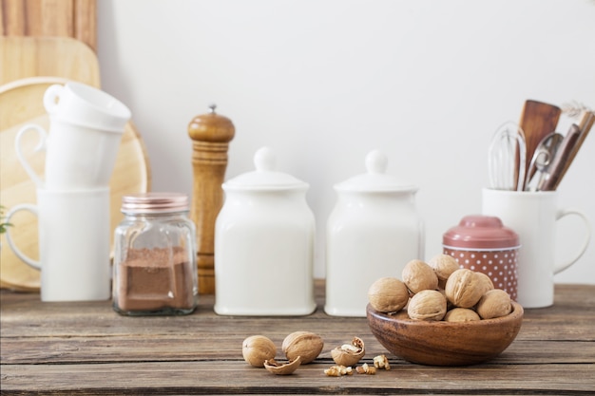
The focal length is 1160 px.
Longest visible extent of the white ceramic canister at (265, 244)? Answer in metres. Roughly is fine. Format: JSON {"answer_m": 0.2}
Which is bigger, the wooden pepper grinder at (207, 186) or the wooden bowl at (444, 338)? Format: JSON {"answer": "wooden pepper grinder"}
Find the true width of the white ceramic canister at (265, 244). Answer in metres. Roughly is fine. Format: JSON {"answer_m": 0.1}
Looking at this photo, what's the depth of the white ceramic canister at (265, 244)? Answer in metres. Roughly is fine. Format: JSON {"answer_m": 1.3}
